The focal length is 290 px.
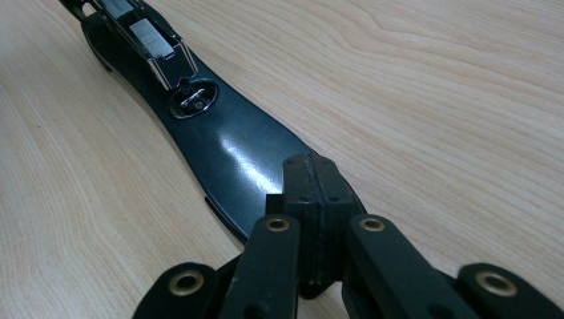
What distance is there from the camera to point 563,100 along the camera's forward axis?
13.7 centimetres

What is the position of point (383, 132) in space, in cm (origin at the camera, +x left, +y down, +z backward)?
(-5.0, -1.3, -14.2)

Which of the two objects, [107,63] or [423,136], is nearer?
[423,136]

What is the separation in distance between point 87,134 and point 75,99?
0.037 meters

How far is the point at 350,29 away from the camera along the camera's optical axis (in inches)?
7.31

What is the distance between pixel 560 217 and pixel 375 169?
0.070 meters

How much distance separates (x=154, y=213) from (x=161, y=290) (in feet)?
0.301

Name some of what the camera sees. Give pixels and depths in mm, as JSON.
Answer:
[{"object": "shiny metal staple channel", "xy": [153, 40], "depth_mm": 148}]

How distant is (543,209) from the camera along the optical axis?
0.113m

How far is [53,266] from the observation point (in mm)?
129

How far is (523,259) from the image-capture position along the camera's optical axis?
0.345ft

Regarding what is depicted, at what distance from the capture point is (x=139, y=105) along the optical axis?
176 millimetres

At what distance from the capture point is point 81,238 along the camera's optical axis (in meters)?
0.135

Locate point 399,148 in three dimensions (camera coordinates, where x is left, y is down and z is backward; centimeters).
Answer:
(-5.6, -0.5, -13.6)

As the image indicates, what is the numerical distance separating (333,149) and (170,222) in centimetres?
8.4

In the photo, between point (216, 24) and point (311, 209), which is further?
point (216, 24)

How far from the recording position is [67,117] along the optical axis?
7.07 inches
